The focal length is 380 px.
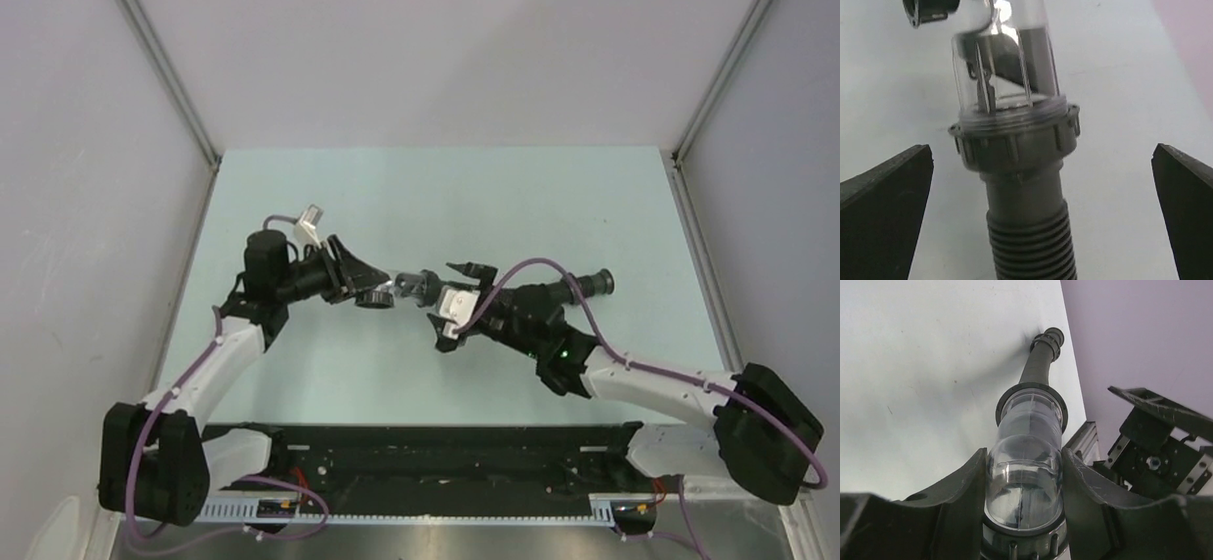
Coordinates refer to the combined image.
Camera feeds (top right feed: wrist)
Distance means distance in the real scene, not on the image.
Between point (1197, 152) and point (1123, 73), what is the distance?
0.167 m

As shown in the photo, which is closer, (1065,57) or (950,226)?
(950,226)

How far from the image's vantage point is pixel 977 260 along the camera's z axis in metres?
0.331

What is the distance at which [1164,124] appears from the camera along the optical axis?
1.785ft

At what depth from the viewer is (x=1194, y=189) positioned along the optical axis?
107mm

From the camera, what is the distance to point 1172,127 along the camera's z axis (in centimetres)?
55.2

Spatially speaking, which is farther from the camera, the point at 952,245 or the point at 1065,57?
the point at 1065,57

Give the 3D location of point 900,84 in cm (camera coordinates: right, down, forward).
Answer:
(-11.4, -5.1, 34.6)

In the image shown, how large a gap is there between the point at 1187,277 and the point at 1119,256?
315 mm

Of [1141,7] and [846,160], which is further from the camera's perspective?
[1141,7]

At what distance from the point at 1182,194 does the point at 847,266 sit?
0.094 meters

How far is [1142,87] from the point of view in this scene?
0.547 meters

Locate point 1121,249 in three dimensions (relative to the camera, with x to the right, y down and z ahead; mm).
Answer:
(104, 119, 423)

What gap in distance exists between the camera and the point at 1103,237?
0.415m

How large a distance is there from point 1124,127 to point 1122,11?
215mm

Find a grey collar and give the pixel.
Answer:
(1015, 139)

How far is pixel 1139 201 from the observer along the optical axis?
464 millimetres

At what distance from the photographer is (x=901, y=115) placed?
0.338 m
